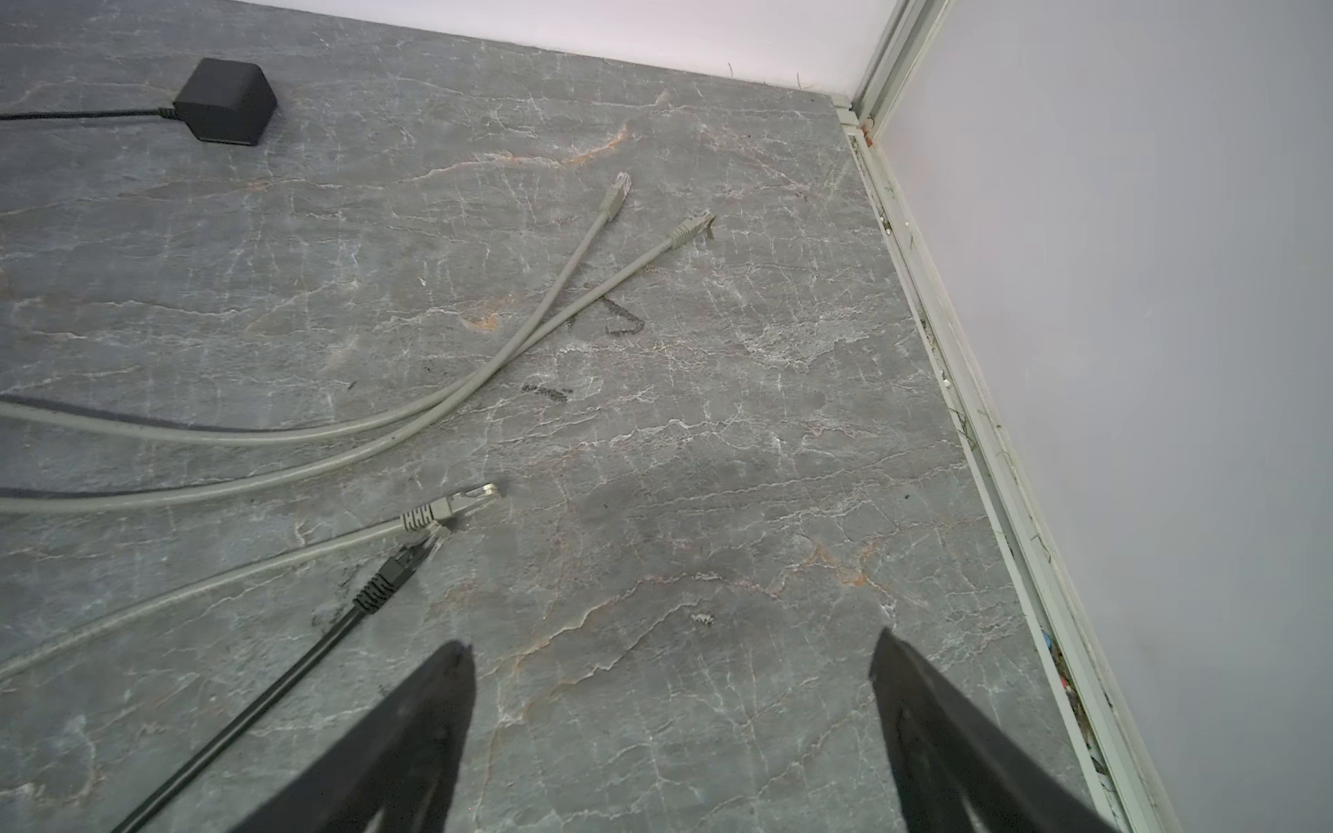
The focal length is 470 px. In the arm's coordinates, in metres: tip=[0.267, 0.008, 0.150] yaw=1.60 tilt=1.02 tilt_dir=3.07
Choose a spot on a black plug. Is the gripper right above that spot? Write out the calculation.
Black plug: pixel (389, 573)
Spot straight below the gripper: (621, 687)
Gap right in the picture ≈ -0.105 m
Gap up in the picture ≈ 0.040 m
Picture right, in the arm's axes = (cos(yaw), sin(yaw)) = (cos(1.60), sin(1.60)) = (-0.029, 1.000)
Picture up, in the arm's axes = (-sin(yaw), cos(yaw)) = (-1.000, -0.029)
Move = gap right × picture right + gap up × picture up = -0.105 × (-0.029, 1.000) + 0.040 × (-1.000, -0.029) = (-0.037, -0.106) m
New position = tip + move = (0.267, 0.008) + (-0.037, -0.106) = (0.230, -0.098) m
Distance to move = √((-0.037)² + (-0.106)²) = 0.112 m
Lined up (within 0.02 m)? 0.112 ≥ 0.02, so no
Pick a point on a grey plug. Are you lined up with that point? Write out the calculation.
Grey plug: pixel (450, 502)
Spot straight below the gripper: (621, 687)
Gap right in the picture ≈ -0.086 m
Gap up in the picture ≈ 0.072 m
Picture right, in the arm's axes = (cos(yaw), sin(yaw)) = (cos(1.60), sin(1.60)) = (-0.029, 1.000)
Picture up, in the arm's axes = (-sin(yaw), cos(yaw)) = (-1.000, -0.029)
Move = gap right × picture right + gap up × picture up = -0.086 × (-0.029, 1.000) + 0.072 × (-1.000, -0.029) = (-0.070, -0.088) m
New position = tip + move = (0.267, 0.008) + (-0.070, -0.088) = (0.197, -0.080) m
Distance to move = √((-0.070)² + (-0.088)²) = 0.112 m
Lined up (within 0.02 m)? 0.112 ≥ 0.02, so no
